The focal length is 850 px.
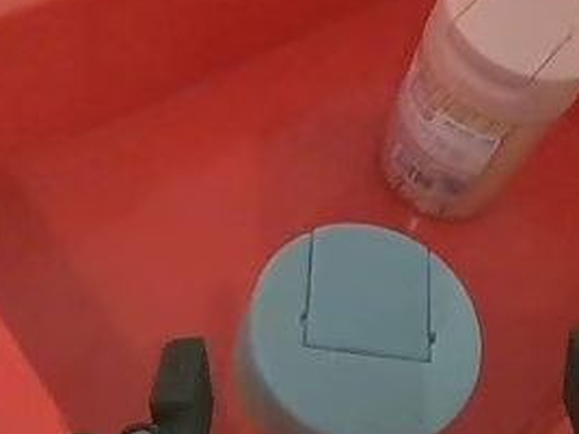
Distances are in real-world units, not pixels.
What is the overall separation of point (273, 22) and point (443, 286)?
0.149m

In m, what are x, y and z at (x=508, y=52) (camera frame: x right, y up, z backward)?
(0.060, 0.045, -0.228)

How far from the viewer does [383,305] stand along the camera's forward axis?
17.8cm

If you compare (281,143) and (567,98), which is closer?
(567,98)

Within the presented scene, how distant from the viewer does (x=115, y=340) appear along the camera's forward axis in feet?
0.839

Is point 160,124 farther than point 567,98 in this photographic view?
Yes

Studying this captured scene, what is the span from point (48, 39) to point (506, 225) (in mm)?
162

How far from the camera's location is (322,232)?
184 millimetres

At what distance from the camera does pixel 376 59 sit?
32.0 centimetres

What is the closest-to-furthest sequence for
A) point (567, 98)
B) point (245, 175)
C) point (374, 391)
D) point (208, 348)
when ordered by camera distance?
point (374, 391) → point (567, 98) → point (208, 348) → point (245, 175)

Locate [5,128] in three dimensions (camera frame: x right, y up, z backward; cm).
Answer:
(-8.4, 2.7, -25.7)

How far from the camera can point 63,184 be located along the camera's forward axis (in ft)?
0.902

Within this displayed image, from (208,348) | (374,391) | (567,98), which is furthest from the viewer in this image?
(208,348)

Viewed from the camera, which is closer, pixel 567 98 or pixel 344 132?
pixel 567 98

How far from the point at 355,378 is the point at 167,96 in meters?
0.154

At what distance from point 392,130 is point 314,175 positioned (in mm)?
31

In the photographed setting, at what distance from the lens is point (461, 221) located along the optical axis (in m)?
0.292

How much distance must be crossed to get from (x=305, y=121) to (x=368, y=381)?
0.481ft

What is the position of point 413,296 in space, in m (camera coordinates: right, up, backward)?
(0.027, -0.017, -0.180)

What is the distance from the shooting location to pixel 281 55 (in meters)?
0.313

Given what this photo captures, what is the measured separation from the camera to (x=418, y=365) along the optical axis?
17.4cm

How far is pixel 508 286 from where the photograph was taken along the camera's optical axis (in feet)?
0.927

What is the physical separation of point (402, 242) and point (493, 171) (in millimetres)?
91
